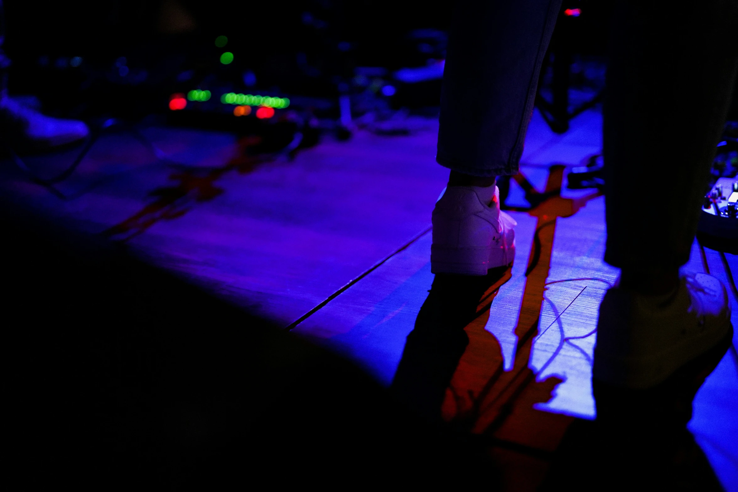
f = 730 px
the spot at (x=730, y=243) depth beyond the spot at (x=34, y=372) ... 268 millimeters
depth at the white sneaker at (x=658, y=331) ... 736 millimeters
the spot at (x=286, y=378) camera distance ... 765 millimeters
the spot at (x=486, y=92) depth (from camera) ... 869 millimeters
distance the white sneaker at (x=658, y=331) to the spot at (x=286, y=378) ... 386 millimeters
